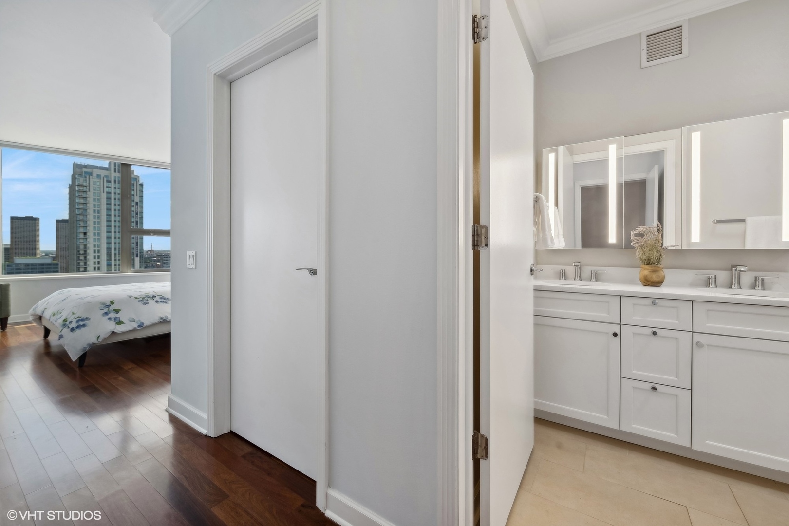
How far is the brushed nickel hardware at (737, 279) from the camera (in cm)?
182.0
